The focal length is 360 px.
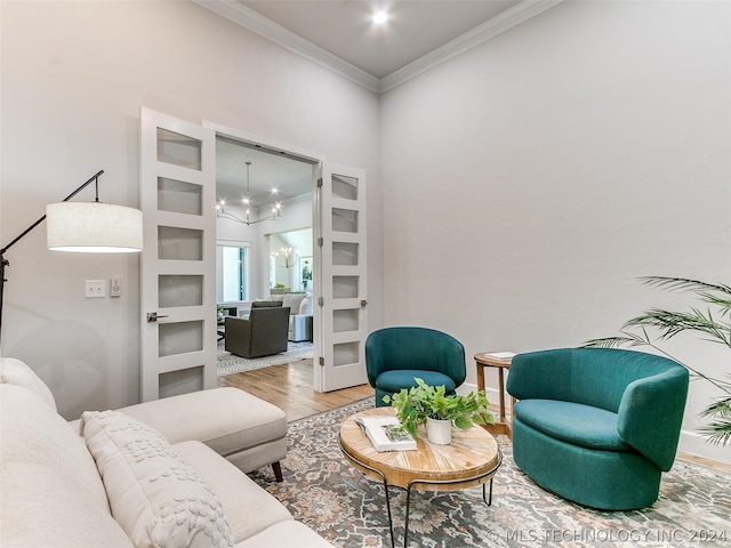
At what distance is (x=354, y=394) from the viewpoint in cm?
388

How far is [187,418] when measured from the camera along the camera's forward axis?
1.91 m

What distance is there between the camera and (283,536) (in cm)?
109

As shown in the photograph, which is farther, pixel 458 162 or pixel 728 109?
pixel 458 162

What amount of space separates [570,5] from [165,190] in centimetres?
375

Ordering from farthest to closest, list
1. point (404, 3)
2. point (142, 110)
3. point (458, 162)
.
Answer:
point (458, 162)
point (404, 3)
point (142, 110)

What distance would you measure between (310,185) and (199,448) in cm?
670

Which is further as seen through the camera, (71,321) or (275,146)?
(275,146)

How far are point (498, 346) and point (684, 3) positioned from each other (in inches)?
117

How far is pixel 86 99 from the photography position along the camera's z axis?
252 cm

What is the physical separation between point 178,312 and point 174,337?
22cm

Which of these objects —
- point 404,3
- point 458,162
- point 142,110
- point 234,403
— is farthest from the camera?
point 458,162

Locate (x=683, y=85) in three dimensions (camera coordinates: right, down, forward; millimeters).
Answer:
(2271, -1350, 2566)

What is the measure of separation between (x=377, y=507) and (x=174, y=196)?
2645mm

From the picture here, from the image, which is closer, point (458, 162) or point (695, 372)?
point (695, 372)

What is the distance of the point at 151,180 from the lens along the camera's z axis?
2680mm

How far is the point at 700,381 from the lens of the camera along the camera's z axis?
8.21 feet

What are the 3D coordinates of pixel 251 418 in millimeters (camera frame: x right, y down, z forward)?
(-642, 816, 2031)

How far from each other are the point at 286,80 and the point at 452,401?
3.50 meters

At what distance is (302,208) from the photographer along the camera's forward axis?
8656 mm

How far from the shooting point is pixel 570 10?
10.2ft

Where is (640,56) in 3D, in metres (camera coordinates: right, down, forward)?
(2.10, -1.66, 2.75)

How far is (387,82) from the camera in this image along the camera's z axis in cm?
452
